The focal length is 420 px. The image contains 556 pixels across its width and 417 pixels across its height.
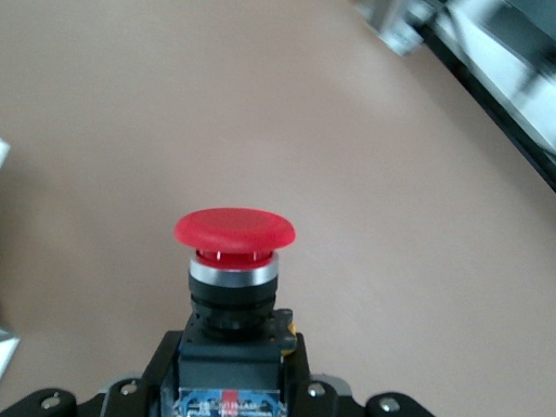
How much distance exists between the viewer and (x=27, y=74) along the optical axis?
1.678 ft

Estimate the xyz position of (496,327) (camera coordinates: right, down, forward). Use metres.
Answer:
(0.246, 0.134, 0.478)

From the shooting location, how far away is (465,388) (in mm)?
470

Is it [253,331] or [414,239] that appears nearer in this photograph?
[253,331]

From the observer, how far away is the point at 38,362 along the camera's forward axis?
470 mm

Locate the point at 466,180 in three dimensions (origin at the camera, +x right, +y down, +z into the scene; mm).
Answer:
(221, -33, 498)

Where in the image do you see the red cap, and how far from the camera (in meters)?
[235,231], 0.134 meters

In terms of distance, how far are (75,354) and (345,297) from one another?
0.32 meters

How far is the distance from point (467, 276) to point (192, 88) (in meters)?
0.39

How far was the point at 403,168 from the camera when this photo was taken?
50.0 cm

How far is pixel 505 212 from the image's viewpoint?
0.49m

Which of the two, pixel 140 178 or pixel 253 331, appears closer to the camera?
pixel 253 331

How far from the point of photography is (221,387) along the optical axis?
0.440 ft

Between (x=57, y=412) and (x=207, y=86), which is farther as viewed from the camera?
(x=207, y=86)

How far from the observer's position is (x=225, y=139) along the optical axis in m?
0.50

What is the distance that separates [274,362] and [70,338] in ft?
1.40

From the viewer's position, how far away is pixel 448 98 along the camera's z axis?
510 millimetres

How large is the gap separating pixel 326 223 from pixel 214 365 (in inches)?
14.51
